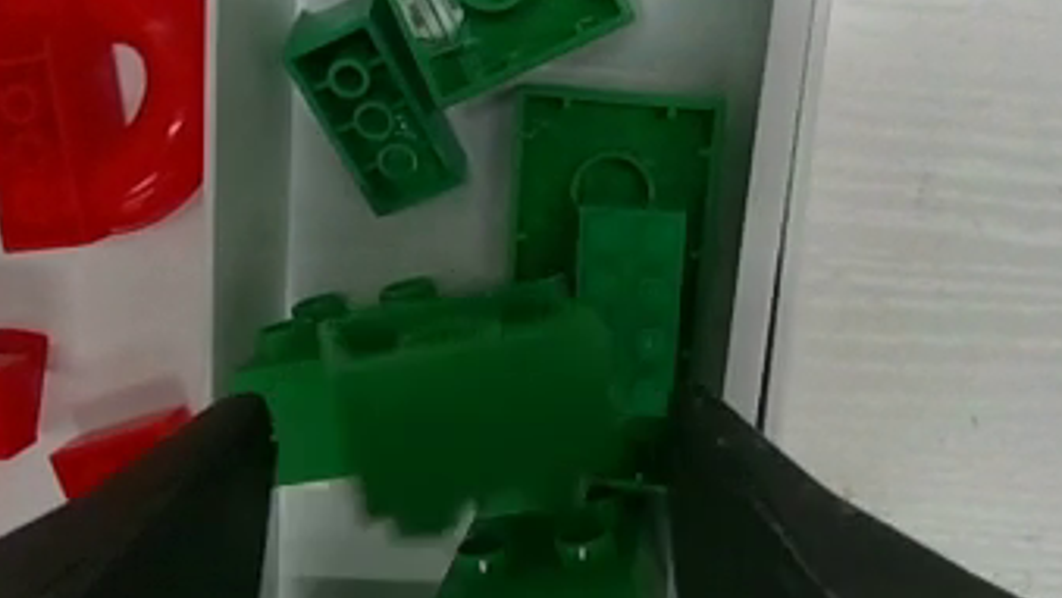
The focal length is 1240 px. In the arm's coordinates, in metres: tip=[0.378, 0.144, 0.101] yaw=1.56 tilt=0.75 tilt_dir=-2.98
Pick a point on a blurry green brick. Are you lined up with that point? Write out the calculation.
Blurry green brick: pixel (443, 389)
Going straight down, the gripper lands at: (502, 370)
Offset right in the image ≈ -0.009 m
Offset up in the image ≈ -0.003 m
Image right, in the arm's axes = (cos(yaw), sin(yaw)) = (cos(1.56), sin(1.56)) = (0.011, 1.000)
Image up, in the arm's axes = (-sin(yaw), cos(yaw)) = (-1.000, 0.011)
Move = offset right * image right + offset up * image up = -0.009 * (0.011, 1.000) + (-0.003) * (-1.000, 0.011) = (0.003, -0.009) m
Goal = tip + move = (0.378, 0.144) + (0.003, -0.009) = (0.381, 0.135) m
Length of the move = sqrt(0.003^2 + (-0.009)^2) = 0.009 m
Lined up (within 0.02 m)? 0.009 < 0.02, so yes
